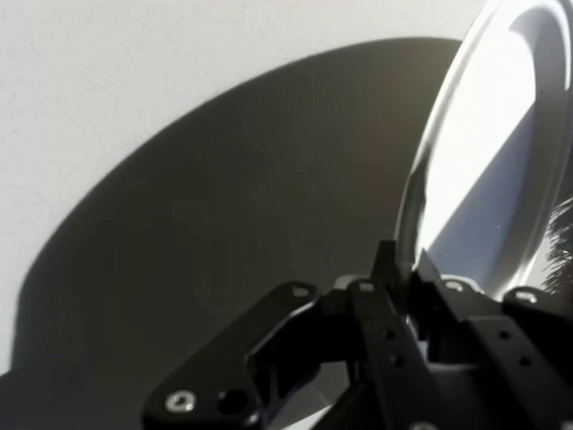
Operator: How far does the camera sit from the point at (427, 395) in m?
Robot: 0.075 m
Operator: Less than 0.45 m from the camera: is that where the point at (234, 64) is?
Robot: yes
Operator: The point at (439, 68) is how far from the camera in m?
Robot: 0.233 m
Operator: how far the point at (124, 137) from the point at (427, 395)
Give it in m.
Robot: 0.154 m
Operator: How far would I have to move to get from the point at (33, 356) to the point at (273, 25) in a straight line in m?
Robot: 0.179 m
